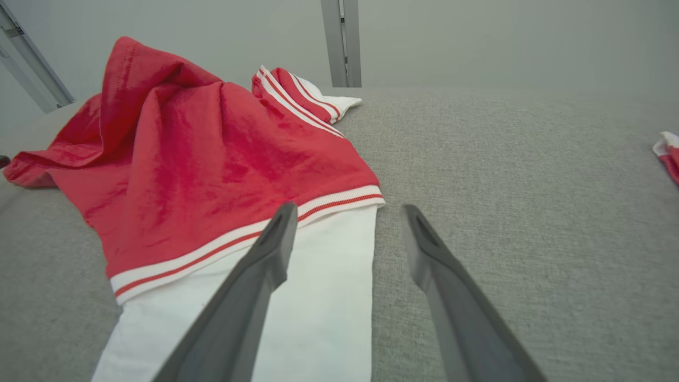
Measured in 3D, the distance from the spot at column 394, row 333 to the spot at column 188, row 148 is 19.7 cm.
The distance between the lens and the spot at column 283, row 96 is 25.5 cm.
Seen from the camera, the spot at column 394, row 333 lies at a depth of 12.4 cm.
Taking depth into account, the spot at column 80, row 161 and the spot at column 163, row 243 are 18.6 cm apart.
The distance of the spot at column 157, row 191 from the spot at column 283, row 96 is about 13.8 cm.
From the lens, the spot at column 579, row 177 is about 18.0 cm away.
The range from the camera to the spot at column 157, row 191 is 18.3 cm.
The spot at column 80, row 161 has a depth from the camera of 25.3 cm.
